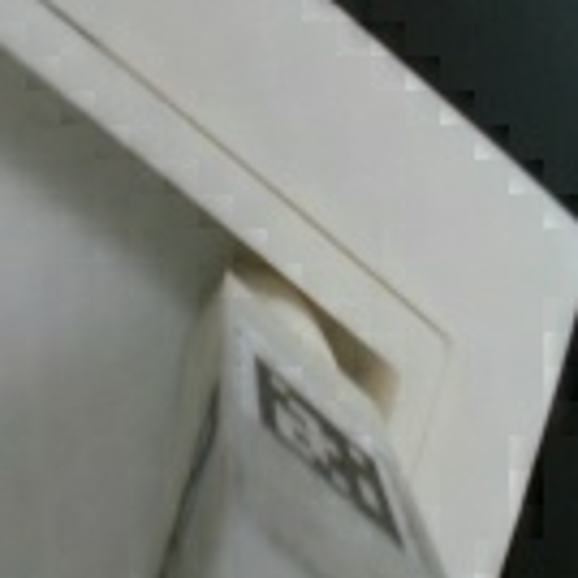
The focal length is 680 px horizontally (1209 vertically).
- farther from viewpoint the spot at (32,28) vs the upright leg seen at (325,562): the spot at (32,28)
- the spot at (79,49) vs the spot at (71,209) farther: the spot at (71,209)
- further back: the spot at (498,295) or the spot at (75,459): the spot at (75,459)
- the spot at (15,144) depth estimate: 14.0 centimetres
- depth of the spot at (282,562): 6.4 centimetres
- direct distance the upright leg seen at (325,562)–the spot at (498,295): 6.9 centimetres
